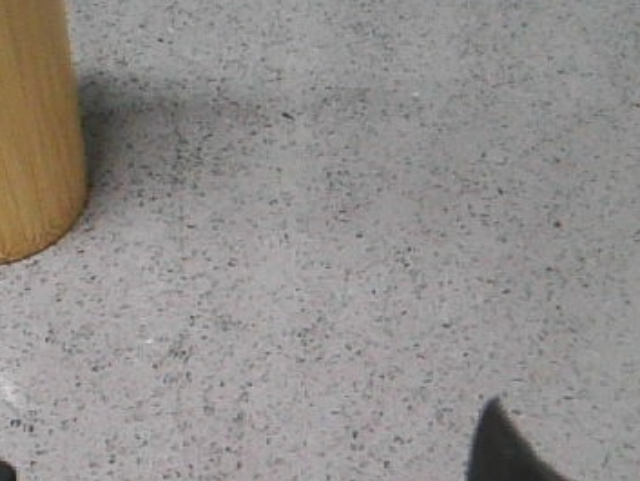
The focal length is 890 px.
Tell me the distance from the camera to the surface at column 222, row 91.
0.421 m

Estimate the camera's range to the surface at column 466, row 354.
0.345 m

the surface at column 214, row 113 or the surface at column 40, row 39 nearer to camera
The surface at column 40, row 39

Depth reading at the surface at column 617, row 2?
0.484 m

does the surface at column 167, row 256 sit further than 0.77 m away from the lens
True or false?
False

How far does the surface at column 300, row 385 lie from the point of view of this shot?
0.330 m

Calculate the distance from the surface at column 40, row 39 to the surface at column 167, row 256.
0.108 m

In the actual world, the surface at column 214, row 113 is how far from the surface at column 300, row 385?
0.145 m

